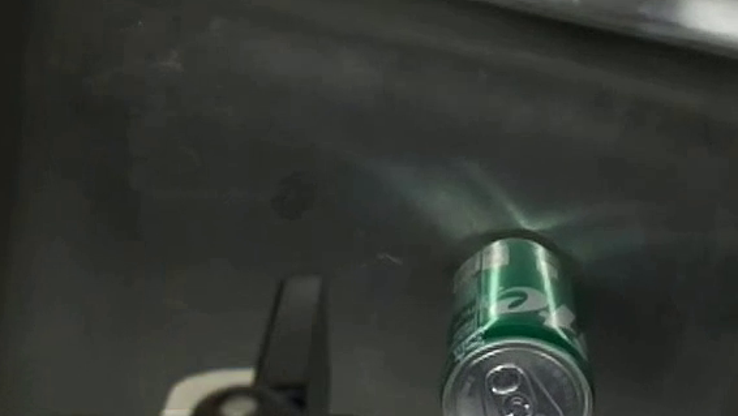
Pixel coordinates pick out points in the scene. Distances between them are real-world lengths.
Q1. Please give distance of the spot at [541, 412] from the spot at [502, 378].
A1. 2.0cm

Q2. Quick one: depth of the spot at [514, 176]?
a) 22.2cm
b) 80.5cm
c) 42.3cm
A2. c

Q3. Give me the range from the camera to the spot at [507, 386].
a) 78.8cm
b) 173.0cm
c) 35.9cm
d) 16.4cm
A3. c

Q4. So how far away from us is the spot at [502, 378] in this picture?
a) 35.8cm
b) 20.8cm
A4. a

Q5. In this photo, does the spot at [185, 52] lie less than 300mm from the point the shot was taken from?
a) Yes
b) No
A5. b

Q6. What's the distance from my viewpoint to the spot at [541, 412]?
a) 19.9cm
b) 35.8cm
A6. b

